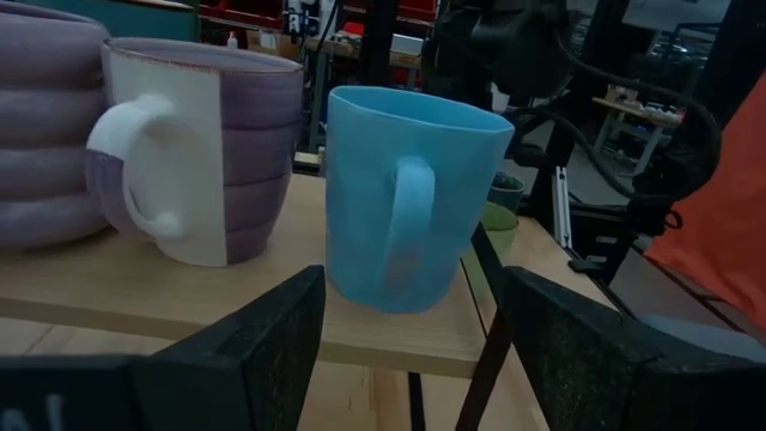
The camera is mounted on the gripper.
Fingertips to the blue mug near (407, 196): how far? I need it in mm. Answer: 38 millimeters
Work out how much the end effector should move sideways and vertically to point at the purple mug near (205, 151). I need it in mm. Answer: left by 86 millimeters, then up by 27 millimeters
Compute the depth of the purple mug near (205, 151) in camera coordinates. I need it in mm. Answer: 162 millimeters
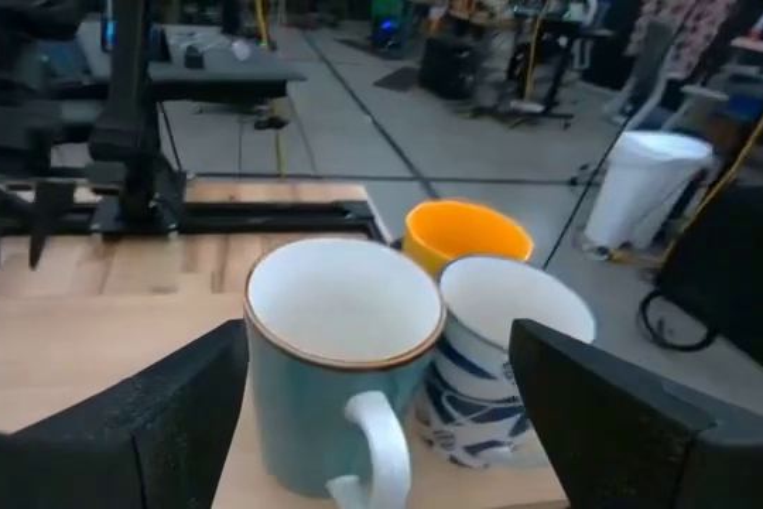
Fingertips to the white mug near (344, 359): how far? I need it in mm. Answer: 76 millimeters
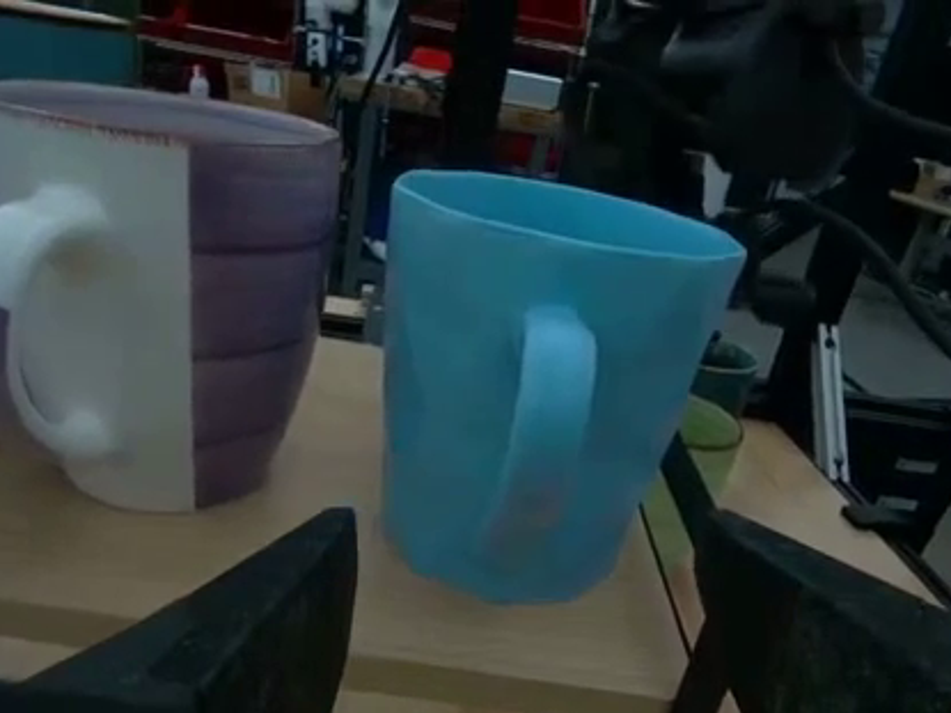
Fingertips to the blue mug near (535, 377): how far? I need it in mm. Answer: 38 millimeters
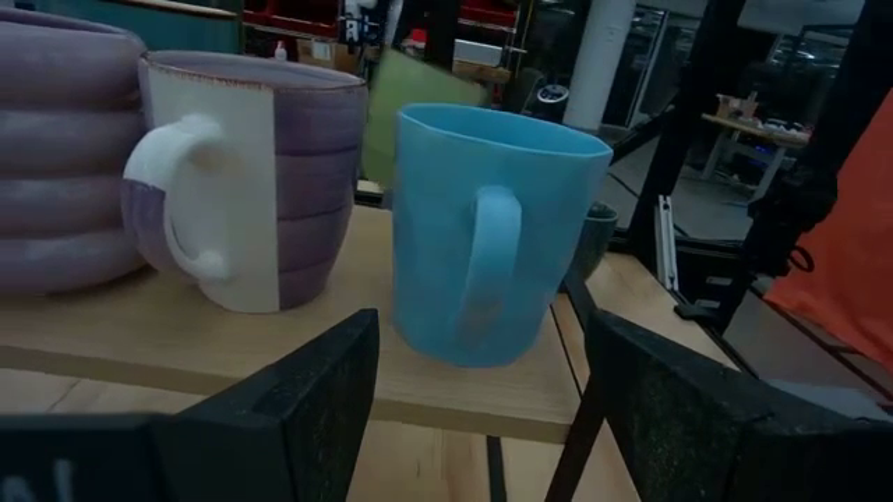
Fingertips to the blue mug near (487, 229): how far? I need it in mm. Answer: 39 millimeters
